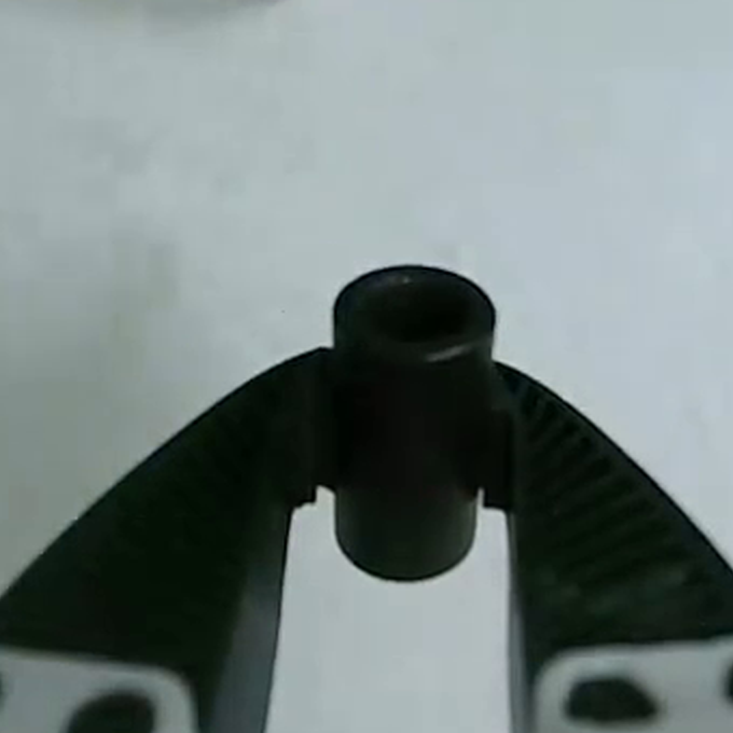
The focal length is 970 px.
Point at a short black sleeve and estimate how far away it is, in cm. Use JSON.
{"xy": [410, 417], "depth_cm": 11.9}
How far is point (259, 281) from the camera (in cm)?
24.3
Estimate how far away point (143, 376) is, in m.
0.23
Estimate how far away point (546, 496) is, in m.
0.10
